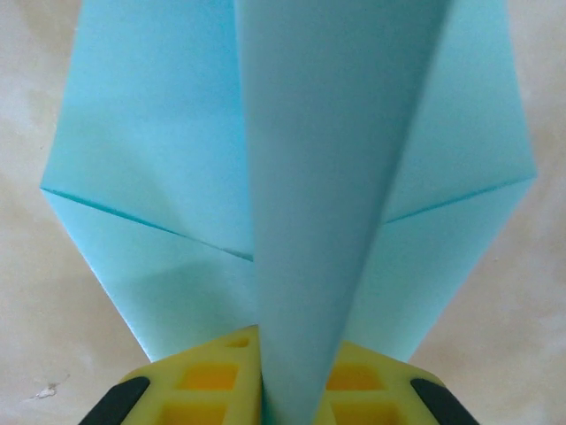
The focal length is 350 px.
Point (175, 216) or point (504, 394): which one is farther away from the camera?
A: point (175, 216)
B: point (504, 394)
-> B
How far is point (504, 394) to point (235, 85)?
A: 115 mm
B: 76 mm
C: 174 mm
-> A
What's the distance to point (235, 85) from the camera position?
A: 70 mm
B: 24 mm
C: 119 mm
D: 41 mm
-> A
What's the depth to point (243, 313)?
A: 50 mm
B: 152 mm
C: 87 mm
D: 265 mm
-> C
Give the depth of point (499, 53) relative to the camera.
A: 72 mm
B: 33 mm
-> A
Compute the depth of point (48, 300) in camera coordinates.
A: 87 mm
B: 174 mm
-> A
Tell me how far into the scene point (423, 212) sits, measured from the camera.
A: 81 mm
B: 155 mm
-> A
